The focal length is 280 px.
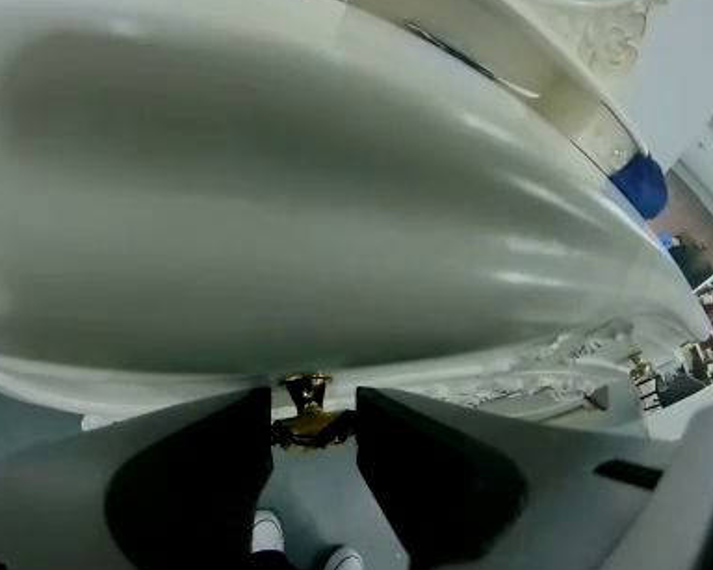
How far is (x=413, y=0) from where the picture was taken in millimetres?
248

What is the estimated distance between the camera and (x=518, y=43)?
27.1cm

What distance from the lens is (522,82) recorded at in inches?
13.53

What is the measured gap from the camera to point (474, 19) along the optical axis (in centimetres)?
25.8

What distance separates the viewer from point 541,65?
0.295 m

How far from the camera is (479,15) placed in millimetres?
248

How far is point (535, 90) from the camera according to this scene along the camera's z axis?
0.349m

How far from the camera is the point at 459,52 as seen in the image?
31.9 cm
